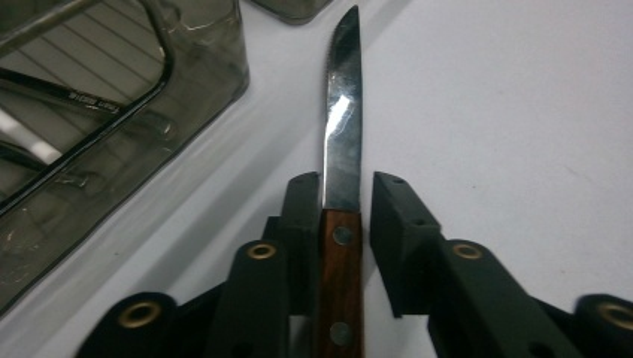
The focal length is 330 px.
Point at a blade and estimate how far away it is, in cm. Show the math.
Pixel: (344, 127)
Opposite edges: (327, 108), (360, 109)
Apparent size = √((360 - 327)² + (109 - 108)²) = 33 px
Real size ≈ 1.2 cm
Distance from the camera = focal length · real size / apparent size = 330 · 1.2 / 33 = 12.0 cm
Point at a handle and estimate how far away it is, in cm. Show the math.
Pixel: (339, 339)
Opposite edges: (320, 283), (360, 283)
Apparent size = 360 - 320 = 40 px
Real size ≈ 1.0 cm
Distance from the camera = focal length · real size / apparent size = 330 · 1.0 / 40 = 8.2 cm
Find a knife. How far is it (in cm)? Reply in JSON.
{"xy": [339, 303], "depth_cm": 8.0}
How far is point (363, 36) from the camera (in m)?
0.152
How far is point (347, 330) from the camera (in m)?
0.077
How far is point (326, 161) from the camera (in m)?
0.100
